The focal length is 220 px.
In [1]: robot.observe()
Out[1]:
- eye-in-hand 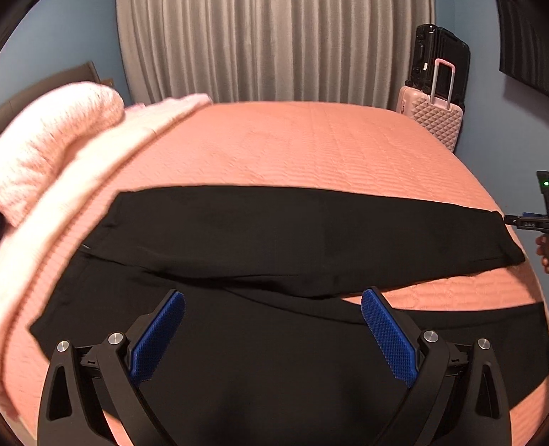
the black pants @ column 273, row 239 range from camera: 323 mm
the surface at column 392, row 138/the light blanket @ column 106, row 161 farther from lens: the surface at column 392, row 138
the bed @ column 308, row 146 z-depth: 572 mm
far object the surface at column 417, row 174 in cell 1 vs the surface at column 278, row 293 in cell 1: the surface at column 417, row 174 in cell 1
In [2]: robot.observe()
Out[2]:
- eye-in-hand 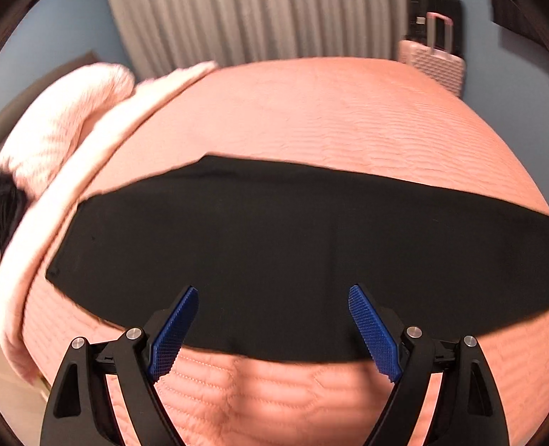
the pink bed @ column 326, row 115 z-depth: 412 mm
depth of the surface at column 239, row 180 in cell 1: 451 mm
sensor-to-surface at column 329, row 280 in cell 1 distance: 266 mm
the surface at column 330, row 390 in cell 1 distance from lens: 168 mm
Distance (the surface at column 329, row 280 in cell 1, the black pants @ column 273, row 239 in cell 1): 102 mm
